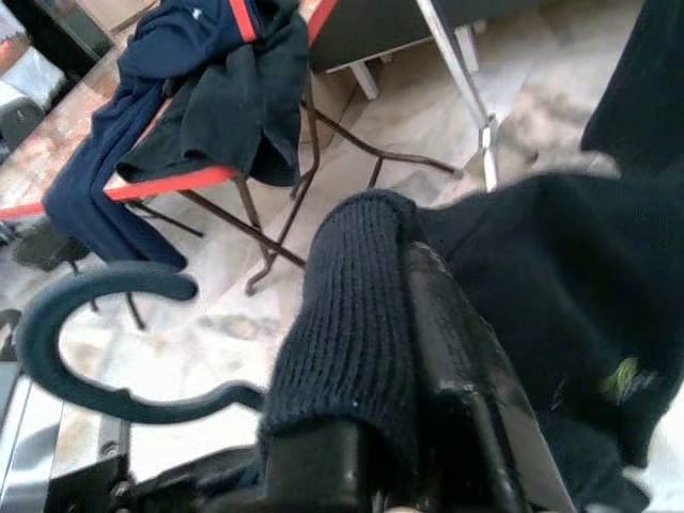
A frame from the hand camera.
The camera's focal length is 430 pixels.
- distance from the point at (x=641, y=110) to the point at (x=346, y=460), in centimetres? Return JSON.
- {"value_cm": 58.6}
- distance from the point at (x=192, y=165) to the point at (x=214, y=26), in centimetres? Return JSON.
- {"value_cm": 16.4}
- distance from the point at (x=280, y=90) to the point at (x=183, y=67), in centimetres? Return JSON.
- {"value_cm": 18.0}
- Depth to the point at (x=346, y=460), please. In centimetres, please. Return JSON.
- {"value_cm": 6.1}
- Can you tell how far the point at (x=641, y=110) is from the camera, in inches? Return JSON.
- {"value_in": 19.6}
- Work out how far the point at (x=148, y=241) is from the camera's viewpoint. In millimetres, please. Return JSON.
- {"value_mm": 600}
